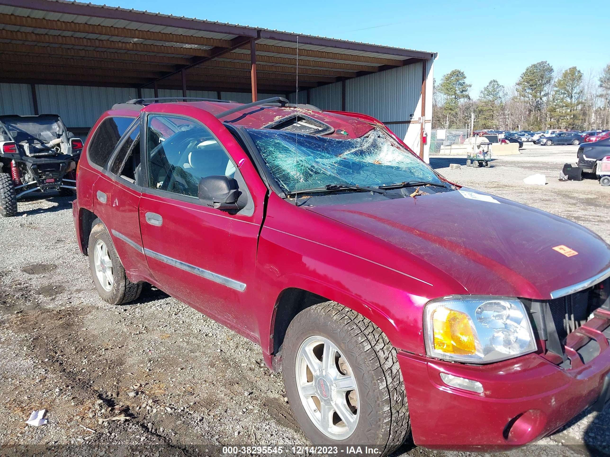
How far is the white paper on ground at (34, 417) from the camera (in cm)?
258.0
